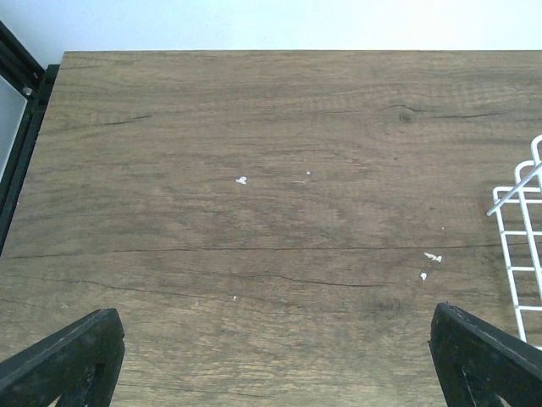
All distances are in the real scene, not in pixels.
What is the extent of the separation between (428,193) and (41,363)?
31.1 centimetres

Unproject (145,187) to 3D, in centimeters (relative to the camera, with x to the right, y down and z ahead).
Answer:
(-12.3, -1.8, 31.4)

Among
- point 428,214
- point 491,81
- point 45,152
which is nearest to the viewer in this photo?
point 428,214

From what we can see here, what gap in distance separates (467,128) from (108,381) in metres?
0.366

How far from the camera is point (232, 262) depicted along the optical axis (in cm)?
28.7

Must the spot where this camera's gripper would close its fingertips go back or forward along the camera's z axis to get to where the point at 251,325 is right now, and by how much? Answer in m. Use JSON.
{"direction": "forward", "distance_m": 0.174}

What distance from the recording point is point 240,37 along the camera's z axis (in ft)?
1.189

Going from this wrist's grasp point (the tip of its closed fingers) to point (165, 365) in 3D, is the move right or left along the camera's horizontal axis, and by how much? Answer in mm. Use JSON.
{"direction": "left", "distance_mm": 86}

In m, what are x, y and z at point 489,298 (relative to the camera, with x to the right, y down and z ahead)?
(0.179, 0.077, 0.273)

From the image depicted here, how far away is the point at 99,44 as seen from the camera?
0.372 metres

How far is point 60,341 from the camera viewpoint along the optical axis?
7.1 centimetres

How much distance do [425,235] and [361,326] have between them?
0.326 feet

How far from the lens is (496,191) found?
30.6 centimetres

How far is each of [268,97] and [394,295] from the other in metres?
0.230

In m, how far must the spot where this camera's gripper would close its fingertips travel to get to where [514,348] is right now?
0.056

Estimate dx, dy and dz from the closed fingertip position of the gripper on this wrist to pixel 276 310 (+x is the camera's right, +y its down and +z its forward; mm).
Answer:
(1, 51, 177)

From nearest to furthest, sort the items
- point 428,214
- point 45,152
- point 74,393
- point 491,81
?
point 74,393, point 428,214, point 45,152, point 491,81

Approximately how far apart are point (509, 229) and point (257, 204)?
227 mm

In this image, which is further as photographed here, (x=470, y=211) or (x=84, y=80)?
(x=84, y=80)

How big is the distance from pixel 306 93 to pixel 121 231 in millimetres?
230

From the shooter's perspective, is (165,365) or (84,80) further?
(84,80)

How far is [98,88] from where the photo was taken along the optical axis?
1.176ft

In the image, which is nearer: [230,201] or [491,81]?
[230,201]

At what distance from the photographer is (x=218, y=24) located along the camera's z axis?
34.5 cm

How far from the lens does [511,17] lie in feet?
1.100

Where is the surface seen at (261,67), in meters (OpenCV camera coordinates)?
(-0.015, -0.153, 0.366)

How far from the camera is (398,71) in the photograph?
1.183ft
